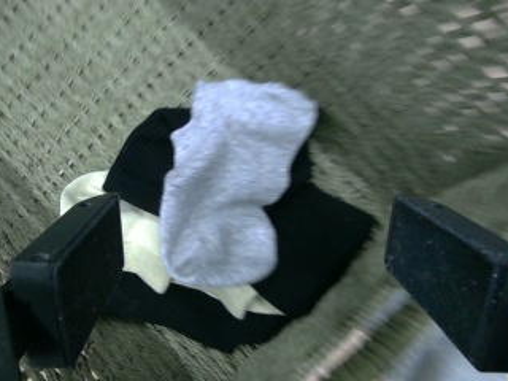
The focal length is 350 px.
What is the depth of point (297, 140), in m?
0.186
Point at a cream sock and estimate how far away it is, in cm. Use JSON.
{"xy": [137, 234], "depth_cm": 21.5}
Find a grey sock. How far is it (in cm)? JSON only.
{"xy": [229, 183], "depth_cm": 18.4}
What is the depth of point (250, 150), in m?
0.186
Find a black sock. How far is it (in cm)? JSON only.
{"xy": [321, 230], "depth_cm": 20.2}
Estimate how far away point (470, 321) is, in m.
0.069
